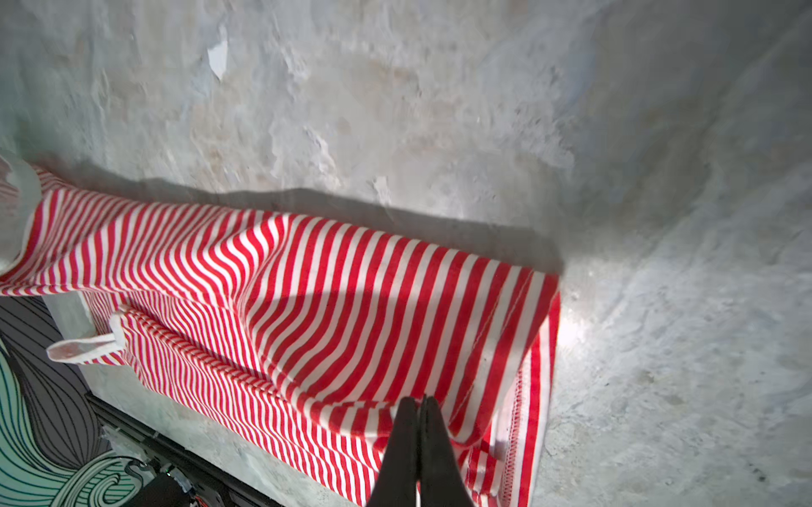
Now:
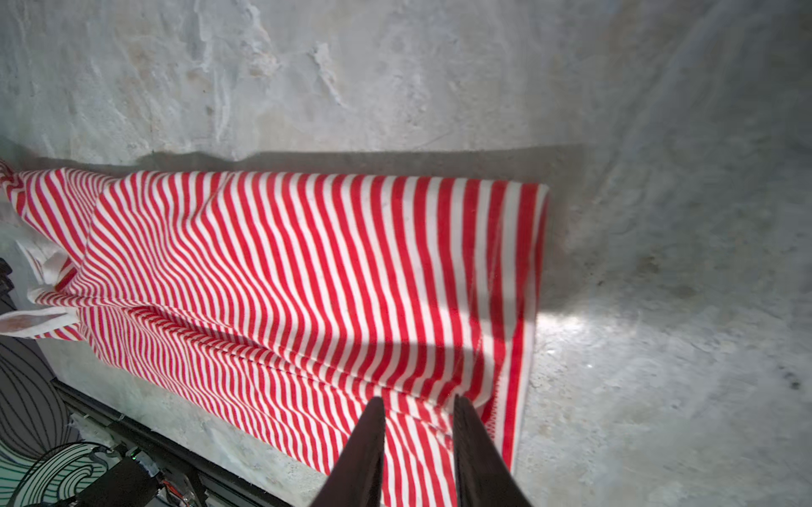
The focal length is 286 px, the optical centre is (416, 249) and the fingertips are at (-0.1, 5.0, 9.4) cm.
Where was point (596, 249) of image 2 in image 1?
[604, 359]
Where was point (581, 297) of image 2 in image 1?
[591, 392]
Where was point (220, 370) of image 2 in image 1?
[264, 408]
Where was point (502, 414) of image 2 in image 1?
[519, 470]
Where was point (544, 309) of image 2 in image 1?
[559, 396]
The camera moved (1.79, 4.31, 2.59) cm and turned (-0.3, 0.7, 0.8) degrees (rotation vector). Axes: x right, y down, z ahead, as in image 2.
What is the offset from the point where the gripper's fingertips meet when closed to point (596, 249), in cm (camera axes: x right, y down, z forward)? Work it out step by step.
Same point in image 1: (604, 359)
Lens distortion: small, but non-square pixels can throw off triangulation
Estimated depth ~ 9.9 cm
Right of the camera = (x - centre x) * depth / focal length = (596 - 416) * 9.9 / 286 = 6.2 cm
Down from the camera = (y - centre y) * depth / focal length = (249 - 249) * 9.9 / 286 = 0.0 cm
From the fingertips = (right, down, depth) - fingertips = (6.2, 0.0, 9.9) - (-0.1, 5.0, 9.4) = (6.3, -5.0, 0.5) cm
Between the fingers? no
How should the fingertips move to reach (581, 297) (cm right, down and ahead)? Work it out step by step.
Same point in image 1: (591, 392)
Lens distortion: small, but non-square pixels can throw off triangulation
Estimated depth ~ 10.6 cm
Right of the camera = (x - centre x) * depth / focal length = (581 - 416) * 10.6 / 286 = 6.1 cm
Down from the camera = (y - centre y) * depth / focal length = (297 - 249) * 10.6 / 286 = 1.8 cm
From the fingertips = (right, down, depth) - fingertips = (6.1, 1.8, 10.6) - (-0.1, 5.0, 9.4) = (6.2, -3.2, 1.2) cm
Between the fingers? no
